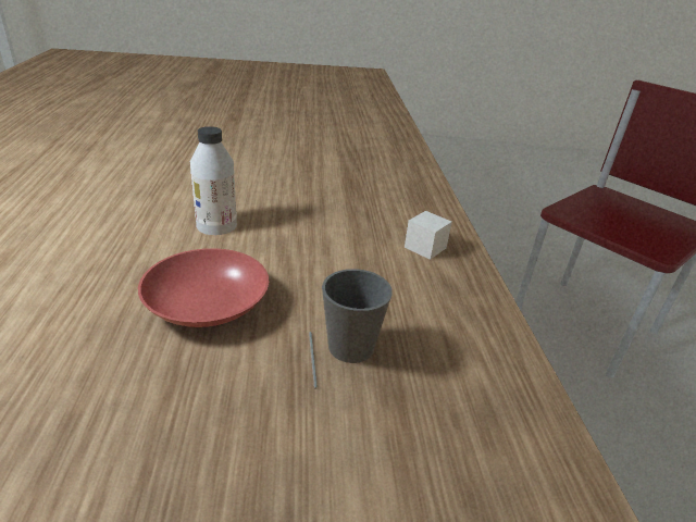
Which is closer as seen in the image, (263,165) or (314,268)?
(314,268)

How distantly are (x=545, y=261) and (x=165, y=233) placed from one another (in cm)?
200.3

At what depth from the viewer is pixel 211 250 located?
613 millimetres

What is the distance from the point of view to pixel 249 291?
583mm

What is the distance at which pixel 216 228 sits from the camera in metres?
0.697

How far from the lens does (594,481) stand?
0.418 metres

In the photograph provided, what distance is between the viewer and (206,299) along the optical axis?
1.885ft

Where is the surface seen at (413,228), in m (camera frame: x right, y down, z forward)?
(0.089, -0.044, 0.688)

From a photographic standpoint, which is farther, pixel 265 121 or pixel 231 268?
pixel 265 121

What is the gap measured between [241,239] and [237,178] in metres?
0.203

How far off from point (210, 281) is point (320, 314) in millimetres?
141

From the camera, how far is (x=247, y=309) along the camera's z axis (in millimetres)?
524

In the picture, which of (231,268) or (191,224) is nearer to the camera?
(231,268)

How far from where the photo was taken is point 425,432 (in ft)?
1.467

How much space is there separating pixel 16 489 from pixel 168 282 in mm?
256

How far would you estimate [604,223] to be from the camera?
1.666m

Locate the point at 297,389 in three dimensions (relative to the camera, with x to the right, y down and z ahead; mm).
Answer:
(-48, 122, 477)
